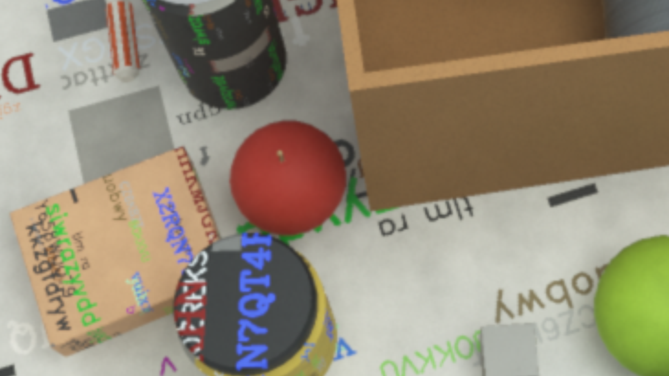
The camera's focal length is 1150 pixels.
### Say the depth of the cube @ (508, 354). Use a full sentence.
The cube @ (508, 354) appears at a camera distance of 0.587 m.

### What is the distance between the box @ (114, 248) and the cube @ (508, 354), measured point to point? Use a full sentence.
A string stretched from the box @ (114, 248) to the cube @ (508, 354) would measure 0.210 m.

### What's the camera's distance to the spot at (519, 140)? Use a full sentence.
Along the camera's viewing axis, the spot at (519, 140) is 0.568 m out.

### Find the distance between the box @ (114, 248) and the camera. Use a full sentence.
From the look of it, the box @ (114, 248) is 0.622 m from the camera.

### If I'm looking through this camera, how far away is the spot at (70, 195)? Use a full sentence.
The spot at (70, 195) is at a depth of 0.633 m.

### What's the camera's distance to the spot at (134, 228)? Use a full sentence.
The spot at (134, 228) has a depth from the camera of 0.625 m.

